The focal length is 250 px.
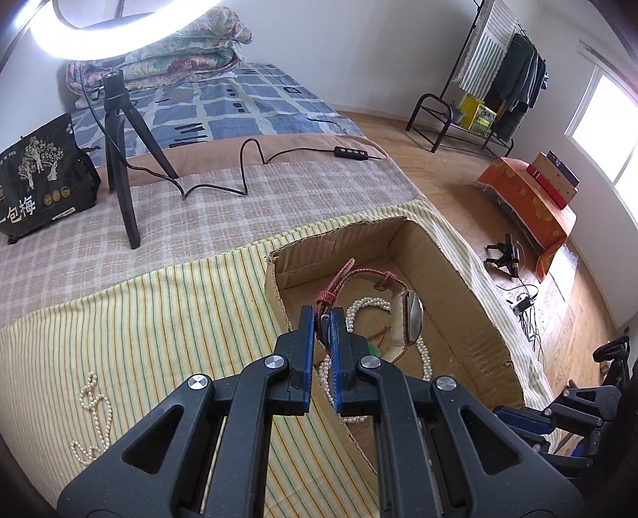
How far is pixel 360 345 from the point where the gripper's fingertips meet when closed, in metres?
0.04

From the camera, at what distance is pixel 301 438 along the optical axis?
155 millimetres

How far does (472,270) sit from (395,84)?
1.81m

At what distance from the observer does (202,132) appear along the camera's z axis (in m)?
0.43

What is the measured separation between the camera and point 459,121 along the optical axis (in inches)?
59.28

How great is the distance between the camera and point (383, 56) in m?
1.28

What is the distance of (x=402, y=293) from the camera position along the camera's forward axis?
125mm

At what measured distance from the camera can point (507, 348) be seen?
0.18m

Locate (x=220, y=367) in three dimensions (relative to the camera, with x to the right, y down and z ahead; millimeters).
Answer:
(-83, 97, 177)

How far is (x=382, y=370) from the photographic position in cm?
7.2

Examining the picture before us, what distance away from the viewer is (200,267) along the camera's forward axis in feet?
0.75

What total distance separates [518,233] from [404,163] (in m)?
0.88

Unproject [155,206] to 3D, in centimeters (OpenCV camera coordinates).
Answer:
(-21.5, -5.9, 26.5)

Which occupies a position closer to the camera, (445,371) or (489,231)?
(445,371)

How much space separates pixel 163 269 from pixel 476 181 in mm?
1702

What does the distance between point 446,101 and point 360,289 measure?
203.3 centimetres

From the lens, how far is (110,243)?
0.711ft

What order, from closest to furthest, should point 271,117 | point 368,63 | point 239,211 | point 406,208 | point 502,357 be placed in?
point 502,357, point 239,211, point 406,208, point 271,117, point 368,63

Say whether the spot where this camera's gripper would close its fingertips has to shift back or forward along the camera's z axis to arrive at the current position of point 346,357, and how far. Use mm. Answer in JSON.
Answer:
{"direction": "back", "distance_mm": 50}

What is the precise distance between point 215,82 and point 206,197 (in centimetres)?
70.6

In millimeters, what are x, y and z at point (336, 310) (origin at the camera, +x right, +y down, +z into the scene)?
(8, 28, 114)

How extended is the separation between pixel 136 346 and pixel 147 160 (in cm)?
30.9

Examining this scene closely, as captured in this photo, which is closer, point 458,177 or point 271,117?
point 271,117

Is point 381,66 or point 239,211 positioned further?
point 381,66

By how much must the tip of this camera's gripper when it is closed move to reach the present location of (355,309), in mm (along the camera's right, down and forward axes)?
(34, 21, 99)

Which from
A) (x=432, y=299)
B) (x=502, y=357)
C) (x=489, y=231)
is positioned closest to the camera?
(x=502, y=357)

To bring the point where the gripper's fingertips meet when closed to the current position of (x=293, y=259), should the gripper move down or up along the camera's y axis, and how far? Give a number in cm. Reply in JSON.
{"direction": "up", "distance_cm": 2.8}
